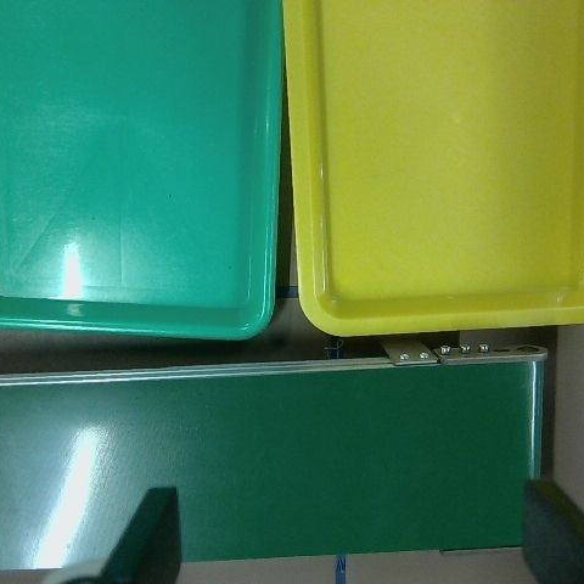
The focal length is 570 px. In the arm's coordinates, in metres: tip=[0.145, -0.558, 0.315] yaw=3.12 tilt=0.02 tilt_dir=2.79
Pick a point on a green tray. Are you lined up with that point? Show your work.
Green tray: at (112, 127)
Spot straight below the gripper: (315, 323)
Gap right in the image: about -0.154 m
Gap up in the image: about 0.157 m
Image right, in the arm's axes = (cos(yaw), sin(yaw)) = (cos(3.12), sin(3.12)) = (-1.000, 0.022)
Image up, in the arm's axes = (-sin(yaw), cos(yaw)) = (-0.022, -1.000)
Move = gap right * image right + gap up * image up = -0.154 * (-1.000, 0.022) + 0.157 * (-0.022, -1.000) = (0.151, -0.160) m
Goal = tip + move = (0.145, -0.558) + (0.151, -0.160) = (0.296, -0.718) m
Distance to move = sqrt(0.151^2 + (-0.160)^2) = 0.220 m
Lined up (within 0.02 m)? 0.220 >= 0.02, so no
